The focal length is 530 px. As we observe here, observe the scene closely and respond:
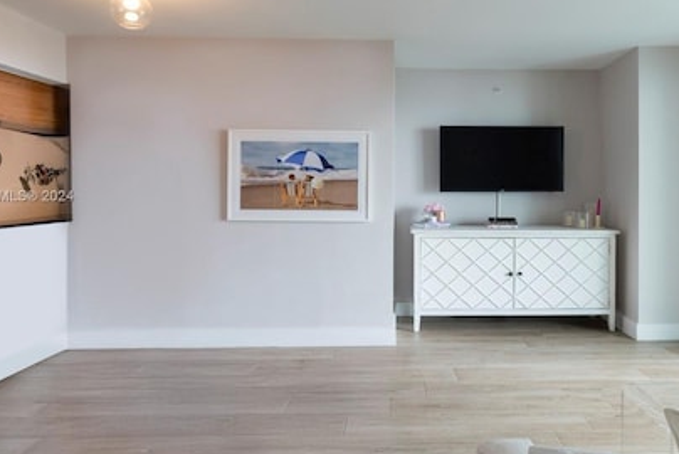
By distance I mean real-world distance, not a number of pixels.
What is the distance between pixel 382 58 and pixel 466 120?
1.39 metres

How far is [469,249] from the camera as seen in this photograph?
4659mm

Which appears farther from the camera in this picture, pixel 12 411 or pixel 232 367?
pixel 232 367

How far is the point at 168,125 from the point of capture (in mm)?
4383

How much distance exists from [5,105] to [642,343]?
17.0ft

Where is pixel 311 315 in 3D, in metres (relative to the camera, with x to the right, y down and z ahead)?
(-0.21, 0.71, 4.40)

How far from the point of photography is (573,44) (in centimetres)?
416

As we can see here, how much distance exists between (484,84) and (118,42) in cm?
333

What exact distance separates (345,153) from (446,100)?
5.09 ft

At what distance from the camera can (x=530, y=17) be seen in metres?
3.53

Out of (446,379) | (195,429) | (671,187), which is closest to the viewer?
(195,429)

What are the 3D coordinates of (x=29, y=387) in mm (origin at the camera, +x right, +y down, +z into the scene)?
(-1986, 1029, 3743)

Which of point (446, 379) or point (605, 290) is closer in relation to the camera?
point (446, 379)

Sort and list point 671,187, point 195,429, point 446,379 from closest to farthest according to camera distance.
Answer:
point 195,429
point 446,379
point 671,187

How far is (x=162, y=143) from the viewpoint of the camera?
4.40 metres

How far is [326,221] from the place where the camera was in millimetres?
4337

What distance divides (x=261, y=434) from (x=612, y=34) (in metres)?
3.74

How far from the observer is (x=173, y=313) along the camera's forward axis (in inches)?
176

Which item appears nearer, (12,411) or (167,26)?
(12,411)

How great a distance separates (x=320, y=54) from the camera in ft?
14.0

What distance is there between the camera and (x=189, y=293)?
445cm

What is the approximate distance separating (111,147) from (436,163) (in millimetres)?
2911

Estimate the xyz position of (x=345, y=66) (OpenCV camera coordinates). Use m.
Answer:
(0.06, -1.31, 4.25)
